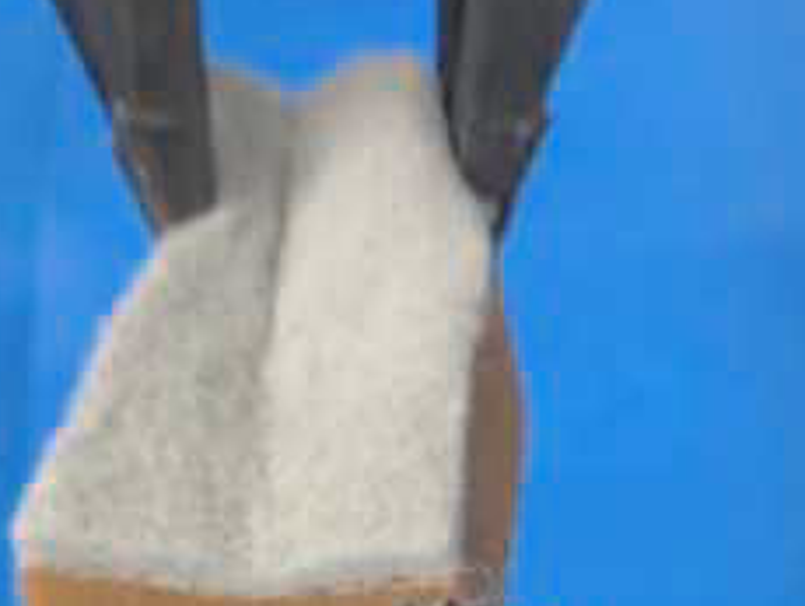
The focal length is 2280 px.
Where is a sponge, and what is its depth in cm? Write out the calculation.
Pixel: (281, 460)
Endpoints: (71, 404), (513, 364)
Size in the image = √((513 − 71)² + (404 − 364)²) = 444 px
Real size ≈ 6.0 cm
Distance = focal length × real size ÷ size in the image = 2280 × 6.0 ÷ 444 = 30.8 cm
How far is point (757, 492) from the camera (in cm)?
51.1
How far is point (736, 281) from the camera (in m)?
0.564
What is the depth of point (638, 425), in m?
0.529
